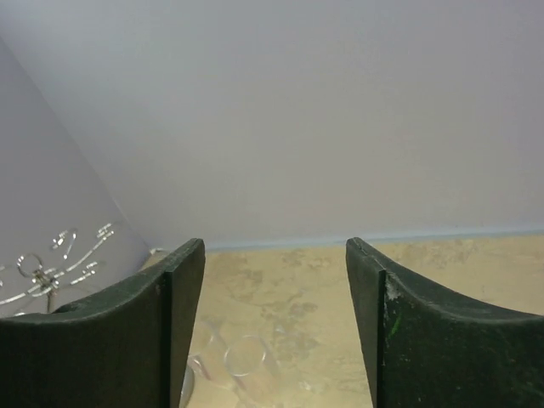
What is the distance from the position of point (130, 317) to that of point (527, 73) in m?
0.67

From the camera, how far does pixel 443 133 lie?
0.62 m

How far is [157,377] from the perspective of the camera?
91 millimetres

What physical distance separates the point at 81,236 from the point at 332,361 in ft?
2.45

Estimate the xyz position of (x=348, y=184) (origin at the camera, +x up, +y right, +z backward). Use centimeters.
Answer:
(5.5, 15.9, -74.5)

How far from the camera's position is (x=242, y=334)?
27.26 inches

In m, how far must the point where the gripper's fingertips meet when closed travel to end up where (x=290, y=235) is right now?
0.75

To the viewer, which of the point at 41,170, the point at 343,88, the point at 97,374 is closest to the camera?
the point at 97,374

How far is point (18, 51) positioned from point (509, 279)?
1.16 m

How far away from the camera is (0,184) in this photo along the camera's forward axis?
75.6 centimetres

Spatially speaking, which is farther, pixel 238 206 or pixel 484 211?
pixel 238 206

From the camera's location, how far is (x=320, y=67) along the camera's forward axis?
24.06 inches

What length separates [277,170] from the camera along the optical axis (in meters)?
0.78

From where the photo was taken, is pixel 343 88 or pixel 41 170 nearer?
pixel 343 88

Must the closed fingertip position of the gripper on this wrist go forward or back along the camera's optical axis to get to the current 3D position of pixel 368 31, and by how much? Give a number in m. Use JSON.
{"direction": "forward", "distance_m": 0.404}

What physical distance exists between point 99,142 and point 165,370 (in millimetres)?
935

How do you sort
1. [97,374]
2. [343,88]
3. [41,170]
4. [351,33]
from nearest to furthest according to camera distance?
[97,374]
[351,33]
[343,88]
[41,170]

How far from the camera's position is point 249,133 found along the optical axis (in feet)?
2.43

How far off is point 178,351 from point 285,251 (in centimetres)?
75.9

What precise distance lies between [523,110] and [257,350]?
64.0 centimetres

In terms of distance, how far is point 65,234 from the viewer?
2.836 feet

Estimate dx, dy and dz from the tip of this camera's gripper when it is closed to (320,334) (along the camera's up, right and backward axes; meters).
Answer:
(-0.223, 0.081, -0.481)

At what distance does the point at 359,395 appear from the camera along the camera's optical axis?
0.52 m

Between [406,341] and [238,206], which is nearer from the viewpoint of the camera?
[406,341]

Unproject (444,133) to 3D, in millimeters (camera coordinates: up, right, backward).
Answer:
(141, 311, -618)

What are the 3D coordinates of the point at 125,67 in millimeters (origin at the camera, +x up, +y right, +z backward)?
(309, -335, -726)

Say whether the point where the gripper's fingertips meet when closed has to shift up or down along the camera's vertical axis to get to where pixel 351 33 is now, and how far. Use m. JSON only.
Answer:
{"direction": "up", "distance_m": 0.313}
